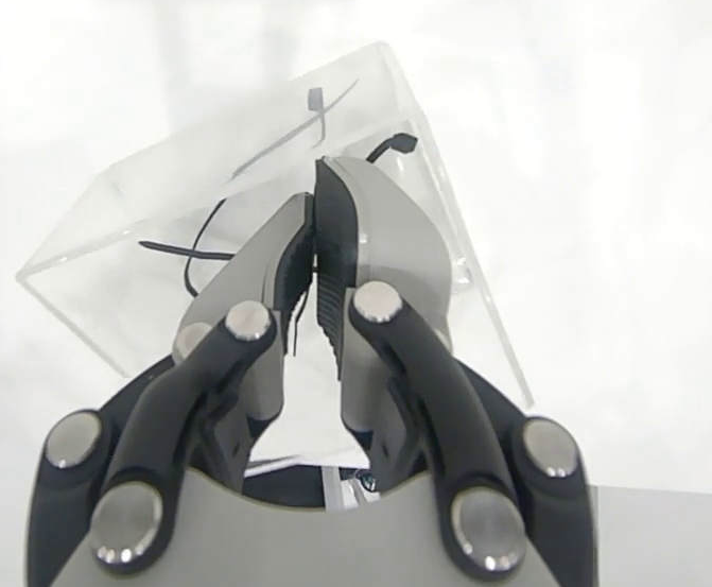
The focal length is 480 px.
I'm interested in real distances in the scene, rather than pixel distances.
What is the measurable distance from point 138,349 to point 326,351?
2.88 inches

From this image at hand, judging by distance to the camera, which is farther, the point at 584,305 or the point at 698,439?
the point at 698,439

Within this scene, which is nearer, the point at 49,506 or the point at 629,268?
the point at 49,506

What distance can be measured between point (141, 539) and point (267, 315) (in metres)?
0.038

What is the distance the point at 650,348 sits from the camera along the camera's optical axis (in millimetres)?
198

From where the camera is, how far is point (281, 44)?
10.6 cm

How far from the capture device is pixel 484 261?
0.162 meters

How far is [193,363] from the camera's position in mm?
83

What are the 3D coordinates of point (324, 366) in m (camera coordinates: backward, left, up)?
(-0.197, 0.014, -0.026)

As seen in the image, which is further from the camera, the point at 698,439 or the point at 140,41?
the point at 698,439

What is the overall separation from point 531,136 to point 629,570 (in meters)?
2.361

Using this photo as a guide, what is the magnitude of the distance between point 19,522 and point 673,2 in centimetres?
233.8

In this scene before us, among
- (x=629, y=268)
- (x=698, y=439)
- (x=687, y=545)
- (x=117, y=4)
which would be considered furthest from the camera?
(x=687, y=545)

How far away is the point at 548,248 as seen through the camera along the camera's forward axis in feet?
0.523

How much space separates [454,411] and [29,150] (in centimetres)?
13.1

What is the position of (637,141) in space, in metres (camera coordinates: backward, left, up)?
(-0.133, -0.078, 0.043)

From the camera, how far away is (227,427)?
8.6 centimetres

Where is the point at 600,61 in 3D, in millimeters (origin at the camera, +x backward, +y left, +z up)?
(-115, -62, 59)

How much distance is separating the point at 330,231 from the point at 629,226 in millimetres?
101

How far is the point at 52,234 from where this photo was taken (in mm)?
143

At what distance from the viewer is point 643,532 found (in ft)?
6.196

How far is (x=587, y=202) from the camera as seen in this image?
0.482 feet

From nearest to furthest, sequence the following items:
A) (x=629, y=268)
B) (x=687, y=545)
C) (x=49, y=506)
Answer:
(x=49, y=506), (x=629, y=268), (x=687, y=545)
